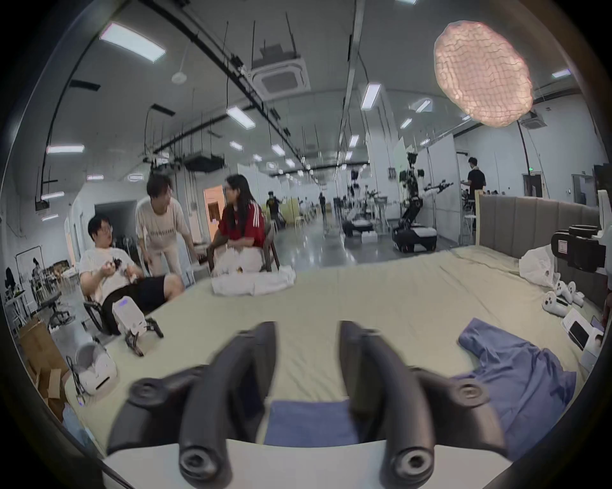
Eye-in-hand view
Q1. The surface at (x=421, y=119) — depth?
A1. approximately 5.11 m

Q2. Could you work out the distance between the surface at (x=280, y=112) and the surface at (x=369, y=151)?
A2. approximately 3.68 m

Q3. how far is the surface at (x=331, y=368) from the surface at (x=176, y=194) in real life
A3. approximately 8.01 m

